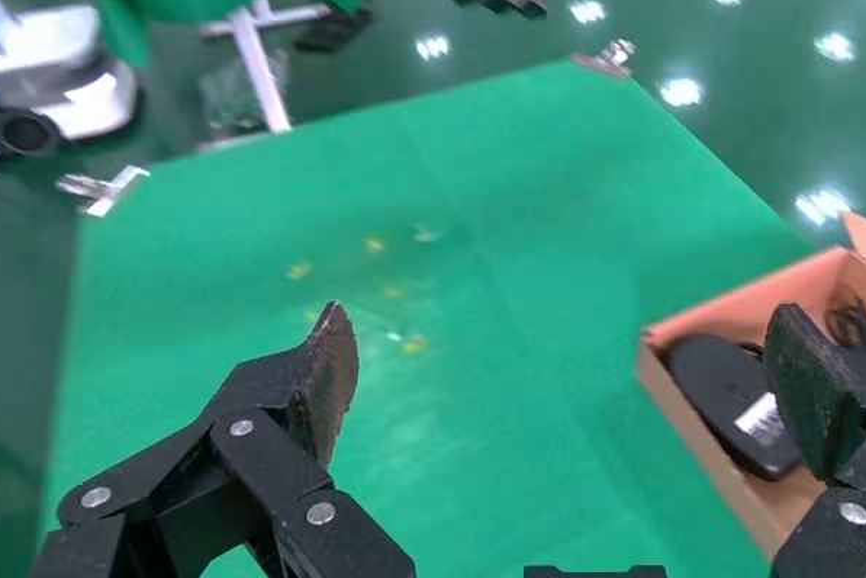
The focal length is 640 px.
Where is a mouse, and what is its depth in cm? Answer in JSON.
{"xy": [733, 392], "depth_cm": 39.0}
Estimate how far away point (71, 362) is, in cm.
47.1
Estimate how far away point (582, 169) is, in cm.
62.0
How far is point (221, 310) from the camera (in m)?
0.502
